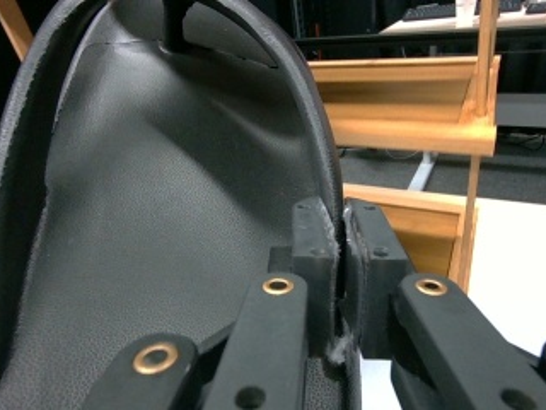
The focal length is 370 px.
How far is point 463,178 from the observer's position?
1.736m

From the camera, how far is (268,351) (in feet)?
0.182

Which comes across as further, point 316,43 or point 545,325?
point 316,43

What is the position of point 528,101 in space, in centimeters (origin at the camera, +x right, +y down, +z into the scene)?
(110.7, -44.9, 151.9)

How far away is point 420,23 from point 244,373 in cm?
154.4

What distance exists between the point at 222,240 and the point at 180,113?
6.6cm

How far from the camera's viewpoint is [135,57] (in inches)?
7.47

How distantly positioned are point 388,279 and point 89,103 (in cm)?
17.2

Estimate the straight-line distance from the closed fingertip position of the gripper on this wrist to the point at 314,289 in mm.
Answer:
35

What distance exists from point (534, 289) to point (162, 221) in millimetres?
344

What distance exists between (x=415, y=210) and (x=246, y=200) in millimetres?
358

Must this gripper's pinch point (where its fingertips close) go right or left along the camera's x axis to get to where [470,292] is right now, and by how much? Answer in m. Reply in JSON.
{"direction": "right", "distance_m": 0.171}

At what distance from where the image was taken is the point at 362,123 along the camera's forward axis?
0.241 m

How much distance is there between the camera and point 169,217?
0.169 metres

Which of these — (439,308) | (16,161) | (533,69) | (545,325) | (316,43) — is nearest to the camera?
(439,308)

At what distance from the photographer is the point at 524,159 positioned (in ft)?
5.902

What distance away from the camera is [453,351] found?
2.09 inches

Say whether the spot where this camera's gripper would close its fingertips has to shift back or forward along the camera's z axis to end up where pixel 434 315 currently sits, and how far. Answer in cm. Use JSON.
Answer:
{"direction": "back", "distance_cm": 5.0}

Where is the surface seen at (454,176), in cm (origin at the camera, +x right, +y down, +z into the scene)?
(89.4, -13.9, 175.7)

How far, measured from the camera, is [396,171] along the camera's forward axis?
1.900m

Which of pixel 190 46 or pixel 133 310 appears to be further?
pixel 190 46

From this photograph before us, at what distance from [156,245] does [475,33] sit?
48.13 inches

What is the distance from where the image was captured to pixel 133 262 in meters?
0.167

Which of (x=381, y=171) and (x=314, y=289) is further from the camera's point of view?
(x=381, y=171)

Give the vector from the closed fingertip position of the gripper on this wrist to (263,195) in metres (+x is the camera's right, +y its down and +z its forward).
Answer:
(-0.021, -0.011, 0.049)

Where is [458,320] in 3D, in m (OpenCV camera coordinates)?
(0.031, 0.019, 0.060)

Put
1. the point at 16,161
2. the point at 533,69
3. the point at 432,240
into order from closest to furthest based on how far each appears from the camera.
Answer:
the point at 16,161 < the point at 432,240 < the point at 533,69
